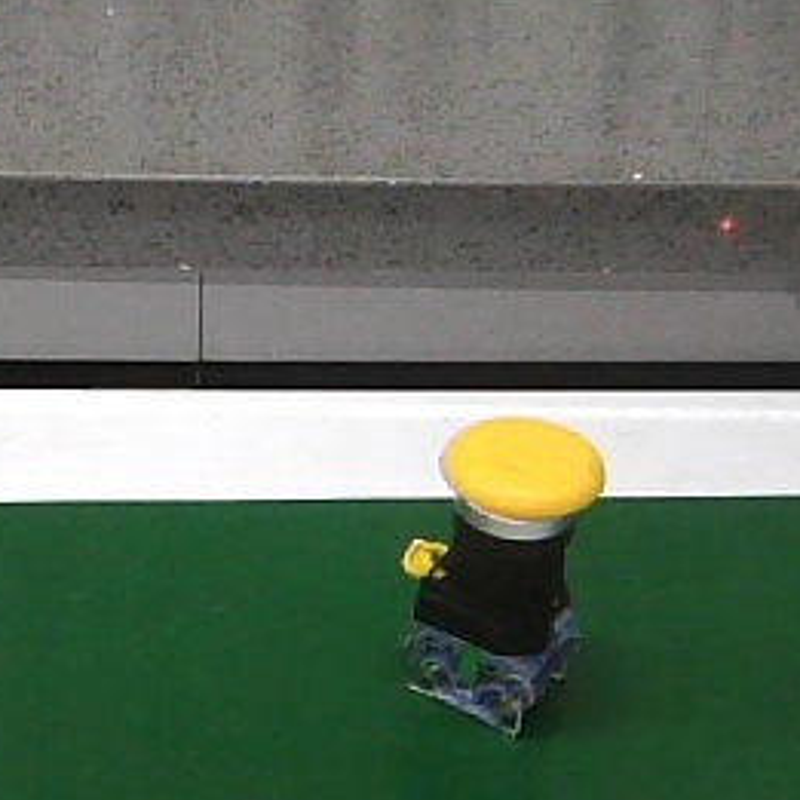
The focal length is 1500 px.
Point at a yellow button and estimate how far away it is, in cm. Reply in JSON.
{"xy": [513, 467], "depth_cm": 34.1}
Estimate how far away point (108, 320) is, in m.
0.626
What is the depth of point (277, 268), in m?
0.608
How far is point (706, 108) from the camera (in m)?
0.647
